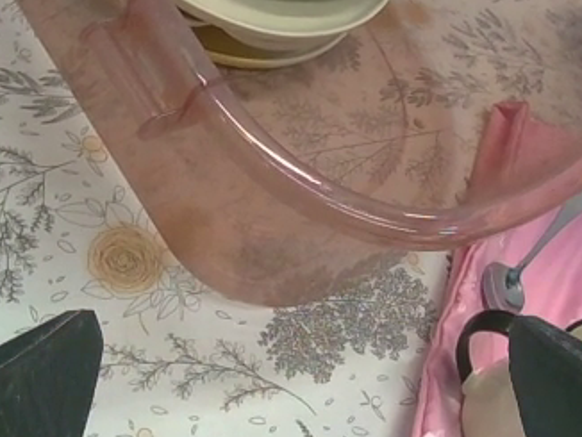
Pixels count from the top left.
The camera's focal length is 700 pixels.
Input: From where this photo was taken, how far away is point column 150, row 45 in inches? Return JSON.
Output: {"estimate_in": 9.8}
Input: If I drew a straight line from point column 118, row 311 to point column 434, row 412, how long would it be in inches? Return JSON.
Output: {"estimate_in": 7.0}
Input: What depth does the camera see point column 563, row 421 at in inches? Return JSON.
Output: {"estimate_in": 4.6}
Input: Compute the depth of point column 157, row 95 in camera coordinates. [inches] Return JSON.
Output: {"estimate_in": 9.8}
Input: quick check: point column 434, row 412 or point column 488, row 289 closer to cam? Return JSON.
Output: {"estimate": "point column 434, row 412"}
Input: what depth is point column 357, row 350 at
[inches] Return JSON.
Output: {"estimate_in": 15.8}
Input: So how far away from us is point column 118, row 311 in this picture in inches? Return JSON.
Output: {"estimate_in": 14.1}
